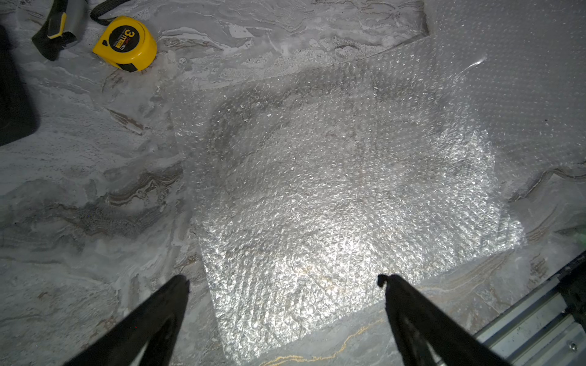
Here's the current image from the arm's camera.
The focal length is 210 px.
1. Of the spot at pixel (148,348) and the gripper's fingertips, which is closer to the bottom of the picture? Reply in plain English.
The spot at pixel (148,348) is nearer the bottom of the picture than the gripper's fingertips.
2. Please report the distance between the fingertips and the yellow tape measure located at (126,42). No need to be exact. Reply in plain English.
Right now, the yellow tape measure located at (126,42) is 316 millimetres from the gripper tips.
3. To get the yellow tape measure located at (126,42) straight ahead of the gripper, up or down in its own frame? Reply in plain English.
To aim directly at the yellow tape measure located at (126,42), the end effector must shift, in its own frame, up.
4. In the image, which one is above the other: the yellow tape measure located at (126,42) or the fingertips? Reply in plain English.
The yellow tape measure located at (126,42) appears above the fingertips in the image.
